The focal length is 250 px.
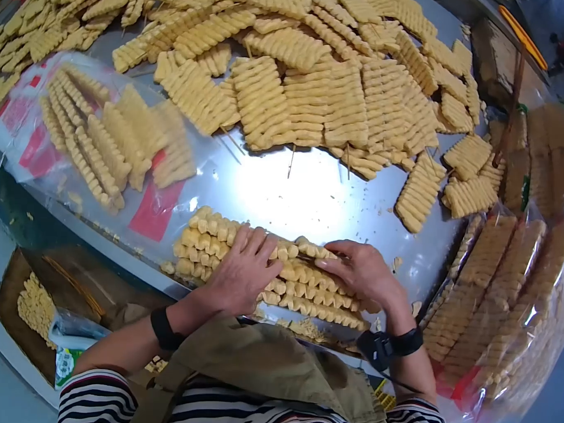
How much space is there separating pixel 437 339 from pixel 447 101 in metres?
0.510

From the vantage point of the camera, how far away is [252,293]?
0.314 meters

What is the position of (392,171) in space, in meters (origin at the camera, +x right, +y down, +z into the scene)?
(0.223, -0.079, 0.473)

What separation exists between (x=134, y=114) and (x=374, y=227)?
0.492m

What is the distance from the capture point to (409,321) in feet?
0.953

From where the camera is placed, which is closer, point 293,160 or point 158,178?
point 158,178

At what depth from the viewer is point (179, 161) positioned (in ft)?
1.281

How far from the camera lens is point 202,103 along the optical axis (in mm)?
387

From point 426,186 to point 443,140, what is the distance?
0.148m

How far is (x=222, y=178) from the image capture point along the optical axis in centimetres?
42.3

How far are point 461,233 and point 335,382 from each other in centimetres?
49.2

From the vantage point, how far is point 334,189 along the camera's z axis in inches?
17.98

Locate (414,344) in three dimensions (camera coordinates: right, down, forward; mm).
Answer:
(188, 182, 281)

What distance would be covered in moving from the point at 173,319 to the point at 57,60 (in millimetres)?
698

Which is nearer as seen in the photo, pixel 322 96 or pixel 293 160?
pixel 322 96

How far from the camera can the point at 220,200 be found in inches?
16.74

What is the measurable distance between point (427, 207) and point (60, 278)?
1231mm

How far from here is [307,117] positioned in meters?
0.411

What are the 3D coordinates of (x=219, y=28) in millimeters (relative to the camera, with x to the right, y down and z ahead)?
(-107, -336, 366)

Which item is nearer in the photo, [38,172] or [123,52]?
[38,172]

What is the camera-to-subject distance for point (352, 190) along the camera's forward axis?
0.462 metres
